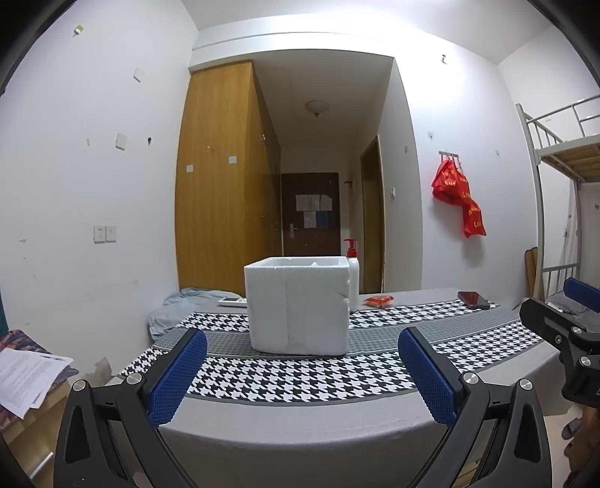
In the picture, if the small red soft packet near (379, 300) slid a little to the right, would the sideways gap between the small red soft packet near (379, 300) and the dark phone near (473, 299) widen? No
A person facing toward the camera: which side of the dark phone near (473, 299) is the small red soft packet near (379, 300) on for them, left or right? Right
